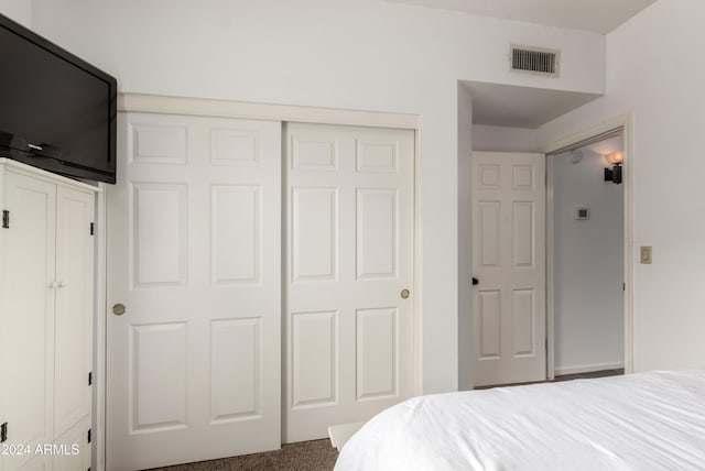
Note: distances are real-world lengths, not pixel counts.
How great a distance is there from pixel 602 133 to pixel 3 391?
3.58 meters

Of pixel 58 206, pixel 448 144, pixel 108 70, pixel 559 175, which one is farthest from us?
pixel 559 175

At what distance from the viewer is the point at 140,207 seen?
2014mm

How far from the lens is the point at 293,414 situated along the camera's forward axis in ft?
7.32

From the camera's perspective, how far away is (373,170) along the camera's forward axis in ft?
7.72

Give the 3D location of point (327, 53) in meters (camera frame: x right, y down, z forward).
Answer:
(-0.15, -1.10, 2.17)

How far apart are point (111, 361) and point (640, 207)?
10.8 feet

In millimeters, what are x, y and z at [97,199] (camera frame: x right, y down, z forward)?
(-1355, -190, 1922)

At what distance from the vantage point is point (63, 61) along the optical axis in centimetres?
163

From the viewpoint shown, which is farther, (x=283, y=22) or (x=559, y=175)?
(x=559, y=175)

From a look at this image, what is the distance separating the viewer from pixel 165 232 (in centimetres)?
204

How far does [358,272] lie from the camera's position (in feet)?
7.65

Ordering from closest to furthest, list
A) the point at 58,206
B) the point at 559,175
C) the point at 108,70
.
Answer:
the point at 58,206, the point at 108,70, the point at 559,175

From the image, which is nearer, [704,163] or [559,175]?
[704,163]

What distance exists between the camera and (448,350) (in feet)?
7.72

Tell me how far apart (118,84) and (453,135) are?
1.97 metres

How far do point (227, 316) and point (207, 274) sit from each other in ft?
0.88

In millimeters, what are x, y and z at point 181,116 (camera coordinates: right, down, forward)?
(-973, -679, 2055)

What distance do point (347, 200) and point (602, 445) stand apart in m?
1.72

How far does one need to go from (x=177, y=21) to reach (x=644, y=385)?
274cm

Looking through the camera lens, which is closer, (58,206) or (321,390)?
(58,206)

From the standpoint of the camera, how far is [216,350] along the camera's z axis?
2.09 metres

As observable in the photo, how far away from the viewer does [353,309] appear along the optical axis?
2.32 metres
